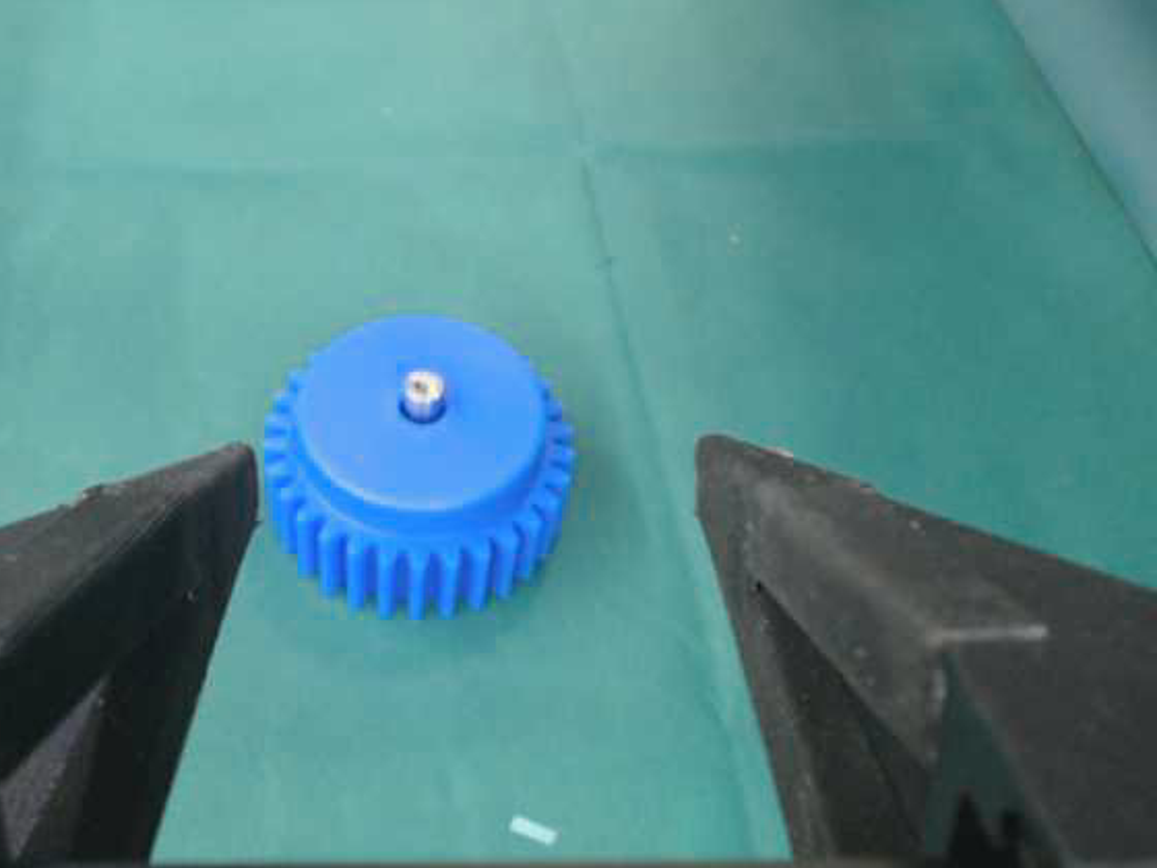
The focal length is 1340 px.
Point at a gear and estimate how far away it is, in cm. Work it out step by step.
Pixel: (420, 441)
Opposite edges: (419, 317), (419, 616)
Size in pixels = 616 - 317 = 299 px
Real size: about 9.0 cm
Depth = focal length * real size / size in pixels = 1340 * 9.0 / 299 = 40.3 cm
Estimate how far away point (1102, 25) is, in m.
0.56
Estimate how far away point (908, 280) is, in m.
0.48
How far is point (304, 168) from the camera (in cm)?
49.8
